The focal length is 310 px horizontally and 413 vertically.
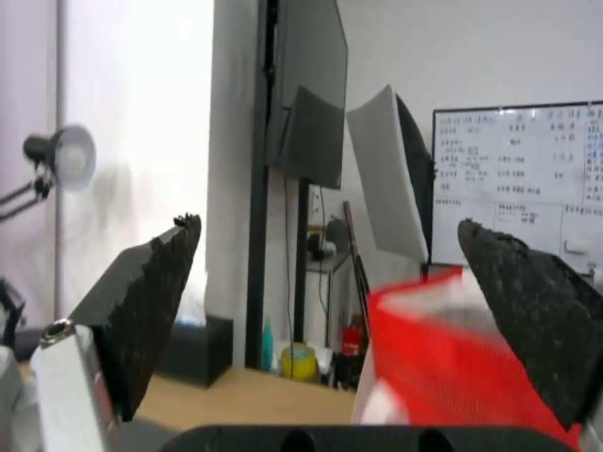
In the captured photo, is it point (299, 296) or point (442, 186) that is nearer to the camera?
point (299, 296)

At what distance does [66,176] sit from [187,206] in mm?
282

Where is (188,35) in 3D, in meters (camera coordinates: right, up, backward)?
(-0.299, 0.377, -0.806)

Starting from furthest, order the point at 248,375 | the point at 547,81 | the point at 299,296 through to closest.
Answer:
the point at 547,81
the point at 299,296
the point at 248,375

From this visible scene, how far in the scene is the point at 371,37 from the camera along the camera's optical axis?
8.192ft

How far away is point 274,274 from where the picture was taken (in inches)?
52.73

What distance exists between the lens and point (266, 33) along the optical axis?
80.0 cm

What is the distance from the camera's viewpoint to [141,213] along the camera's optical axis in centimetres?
87.5

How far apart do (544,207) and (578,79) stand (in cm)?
69.4

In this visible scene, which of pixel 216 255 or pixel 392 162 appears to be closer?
pixel 216 255

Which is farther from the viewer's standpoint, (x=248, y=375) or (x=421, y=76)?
(x=421, y=76)

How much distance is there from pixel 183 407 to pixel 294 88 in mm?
652

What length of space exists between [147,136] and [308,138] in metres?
0.479

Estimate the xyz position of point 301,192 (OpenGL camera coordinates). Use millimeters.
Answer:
(3, 116, -1429)

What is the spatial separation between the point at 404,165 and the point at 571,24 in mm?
1746

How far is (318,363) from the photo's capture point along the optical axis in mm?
1166

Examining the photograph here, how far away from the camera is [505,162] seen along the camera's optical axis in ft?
7.512

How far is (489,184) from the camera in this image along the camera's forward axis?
2.332 metres

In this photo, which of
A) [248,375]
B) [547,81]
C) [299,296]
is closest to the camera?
[248,375]

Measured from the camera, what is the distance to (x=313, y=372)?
3.720ft

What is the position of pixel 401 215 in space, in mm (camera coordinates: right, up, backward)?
(527, 41, -1600)

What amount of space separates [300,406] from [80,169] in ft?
2.293

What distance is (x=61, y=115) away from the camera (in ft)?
3.070
